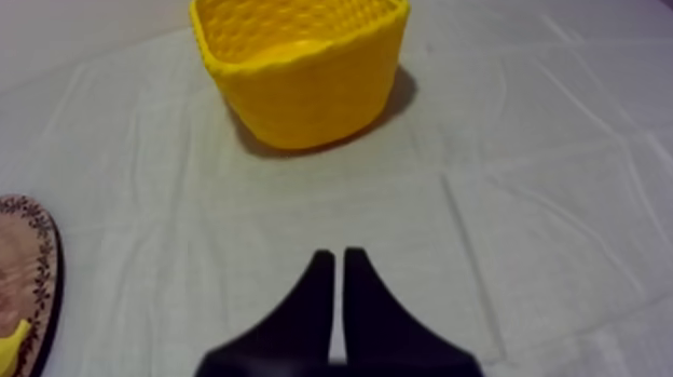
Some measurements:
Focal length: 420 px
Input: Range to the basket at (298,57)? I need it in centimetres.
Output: 28.3 centimeters
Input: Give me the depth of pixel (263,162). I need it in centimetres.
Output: 36.7 centimeters
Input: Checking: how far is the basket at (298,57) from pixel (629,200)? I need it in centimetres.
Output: 29.2 centimeters
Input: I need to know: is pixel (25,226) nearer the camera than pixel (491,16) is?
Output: yes
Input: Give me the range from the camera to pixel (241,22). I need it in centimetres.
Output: 44.0 centimeters
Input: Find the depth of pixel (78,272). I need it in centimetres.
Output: 31.3 centimeters
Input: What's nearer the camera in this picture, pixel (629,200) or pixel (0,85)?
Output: pixel (629,200)
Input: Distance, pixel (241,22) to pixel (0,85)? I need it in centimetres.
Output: 52.8 centimeters
